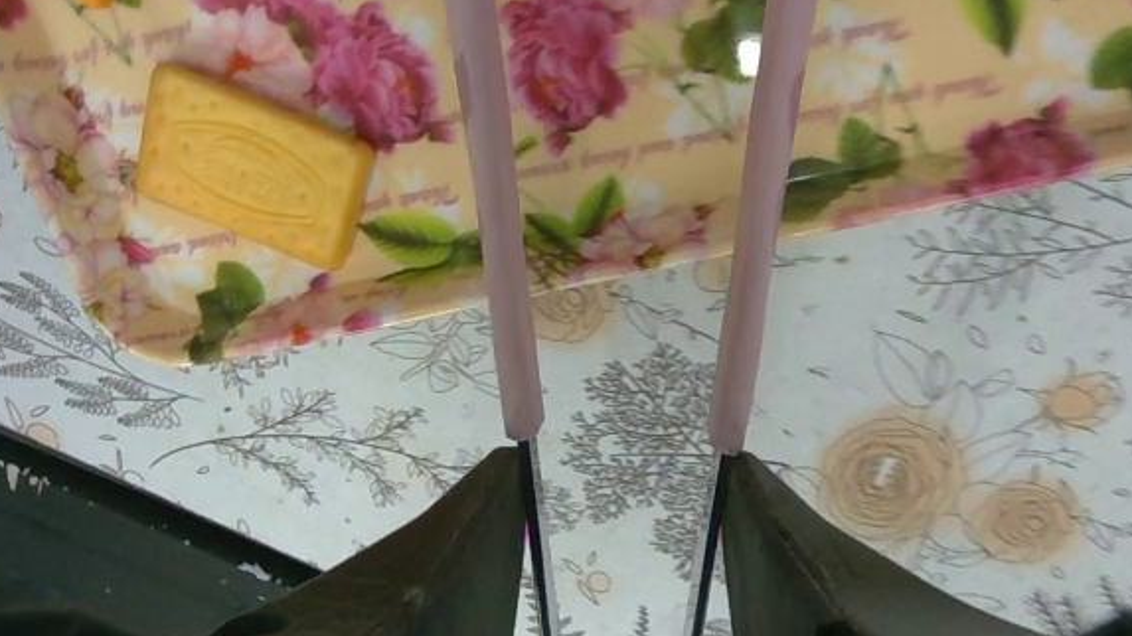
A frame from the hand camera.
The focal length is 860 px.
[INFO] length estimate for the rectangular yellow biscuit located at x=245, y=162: 5.7 centimeters.
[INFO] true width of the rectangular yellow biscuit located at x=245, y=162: 3.4 centimeters.
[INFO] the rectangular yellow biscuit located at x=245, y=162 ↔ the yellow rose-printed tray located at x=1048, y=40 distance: 19.6 centimeters.
